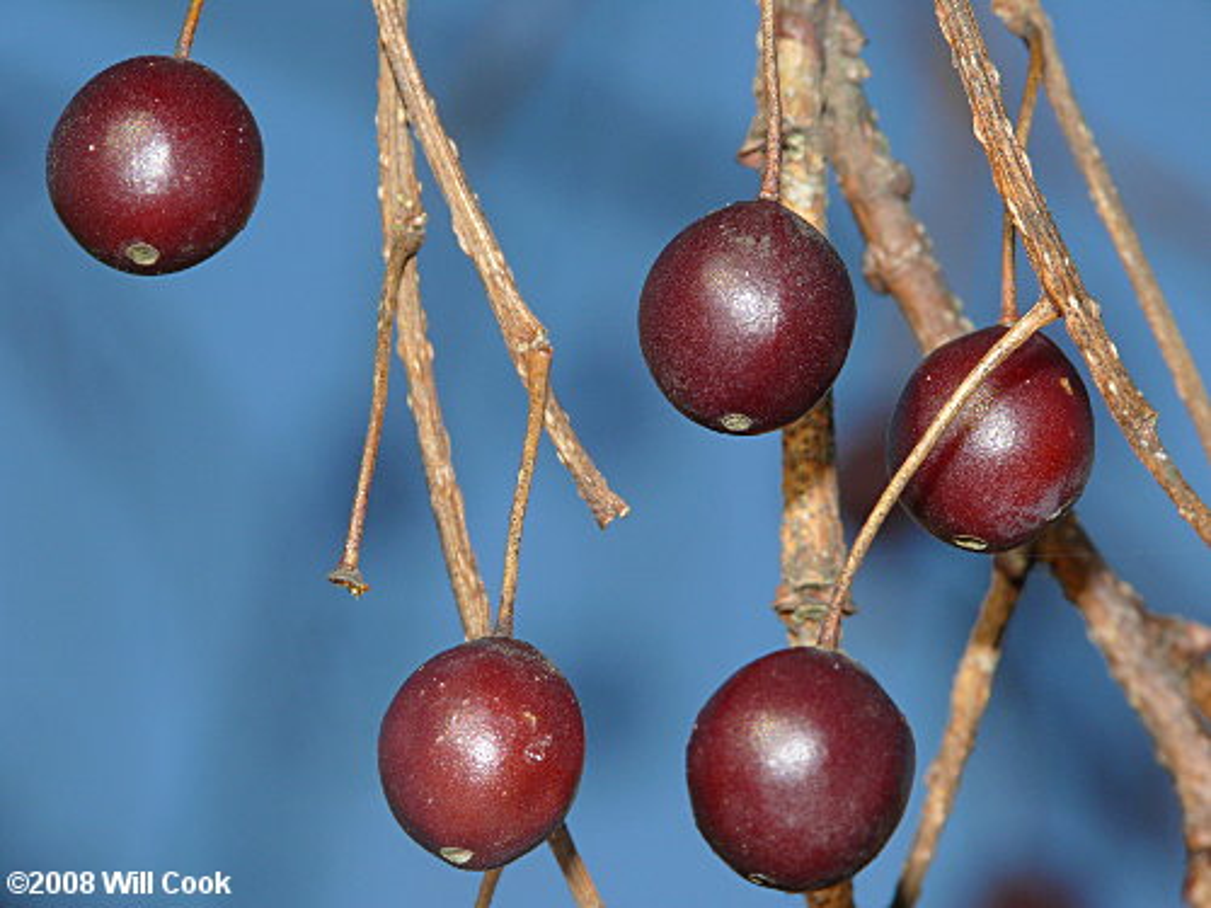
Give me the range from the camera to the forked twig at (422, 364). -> approximately 11.7 cm
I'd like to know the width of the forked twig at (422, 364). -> approximately 0.1 cm
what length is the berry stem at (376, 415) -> approximately 1.5 cm
